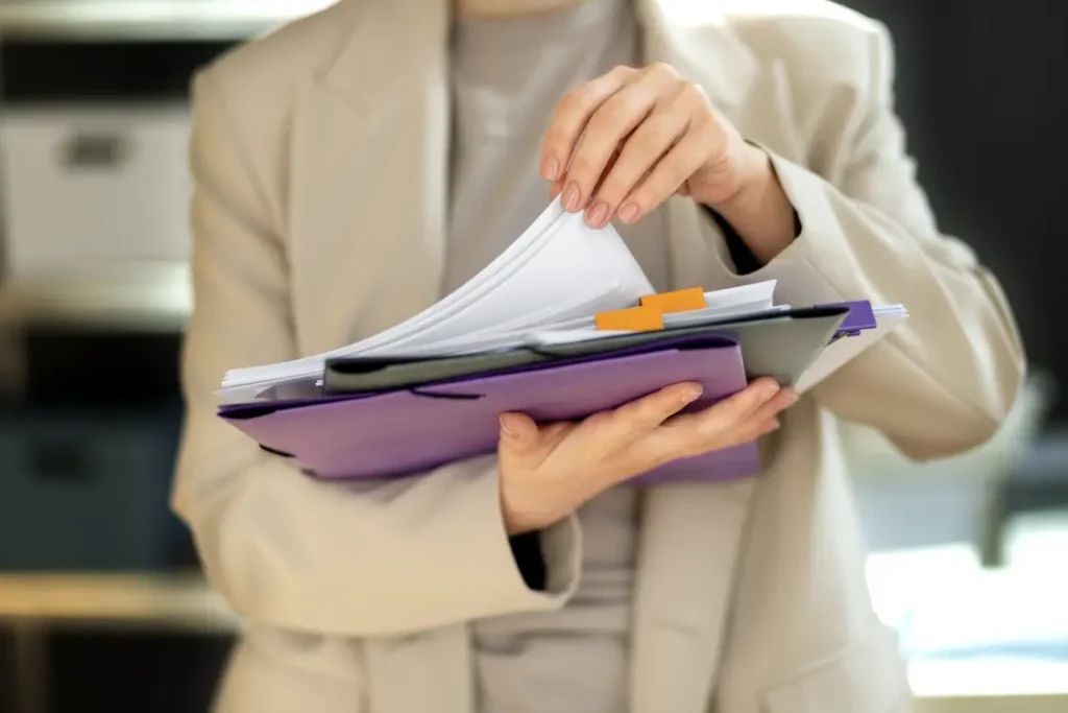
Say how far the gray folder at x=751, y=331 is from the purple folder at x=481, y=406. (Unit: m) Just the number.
0.165
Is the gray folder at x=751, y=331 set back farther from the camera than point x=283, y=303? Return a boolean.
false
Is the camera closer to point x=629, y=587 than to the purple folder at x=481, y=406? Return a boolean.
false
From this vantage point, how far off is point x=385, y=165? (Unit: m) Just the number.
1.193
